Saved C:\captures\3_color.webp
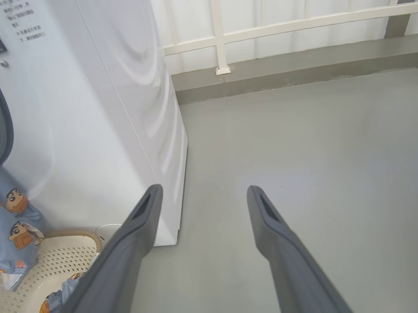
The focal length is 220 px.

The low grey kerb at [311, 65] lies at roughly 82 centimeters from the camera.
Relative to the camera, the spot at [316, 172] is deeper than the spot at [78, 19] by 32 centimeters.
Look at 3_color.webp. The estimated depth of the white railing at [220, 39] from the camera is 81 centimeters.
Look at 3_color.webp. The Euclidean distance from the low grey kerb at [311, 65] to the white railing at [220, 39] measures 36 centimeters.
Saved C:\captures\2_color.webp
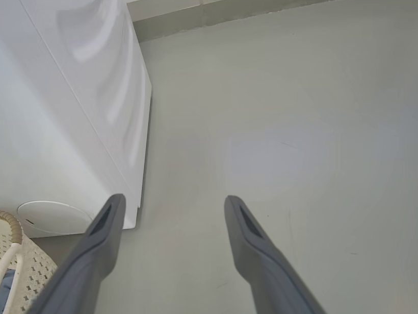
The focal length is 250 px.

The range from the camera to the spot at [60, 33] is 21 centimeters.
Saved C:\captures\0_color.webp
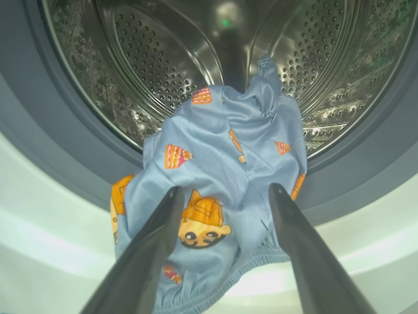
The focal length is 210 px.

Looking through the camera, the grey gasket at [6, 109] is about 14 centimeters away.
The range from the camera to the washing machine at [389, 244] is 18 centimeters.
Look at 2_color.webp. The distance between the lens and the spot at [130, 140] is 38 centimeters.
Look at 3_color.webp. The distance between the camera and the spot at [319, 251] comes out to 39 centimeters.
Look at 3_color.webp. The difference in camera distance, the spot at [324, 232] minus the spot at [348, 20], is -39 centimeters.
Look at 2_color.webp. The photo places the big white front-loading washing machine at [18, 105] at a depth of 18 centimeters.
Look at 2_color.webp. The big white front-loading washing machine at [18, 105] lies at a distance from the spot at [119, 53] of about 23 centimeters.
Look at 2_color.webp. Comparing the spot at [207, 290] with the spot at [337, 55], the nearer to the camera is the spot at [207, 290].
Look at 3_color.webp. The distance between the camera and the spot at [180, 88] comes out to 87 centimeters.
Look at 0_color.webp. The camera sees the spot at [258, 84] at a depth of 21 centimeters.
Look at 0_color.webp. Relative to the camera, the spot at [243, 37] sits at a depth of 40 centimeters.
